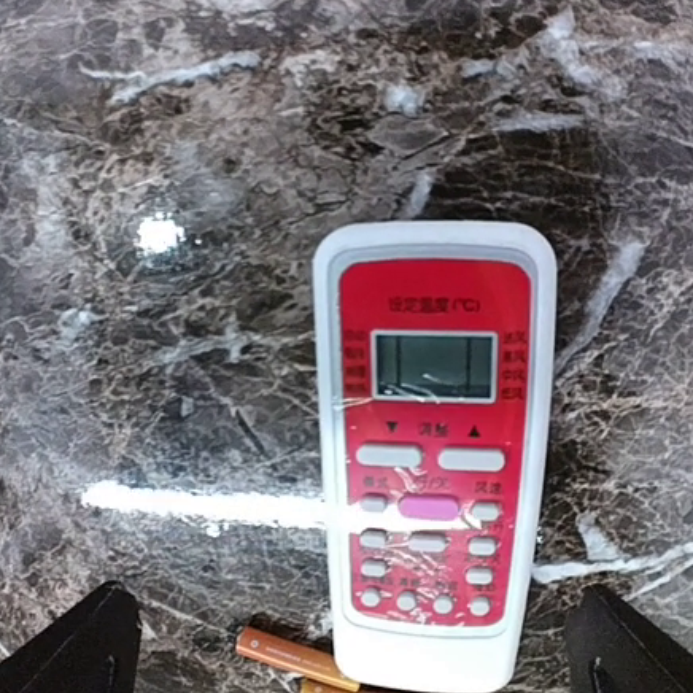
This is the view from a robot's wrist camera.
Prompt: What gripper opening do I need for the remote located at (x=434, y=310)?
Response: 5.2 centimeters

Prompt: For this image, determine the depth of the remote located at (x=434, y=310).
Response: 11.5 centimeters

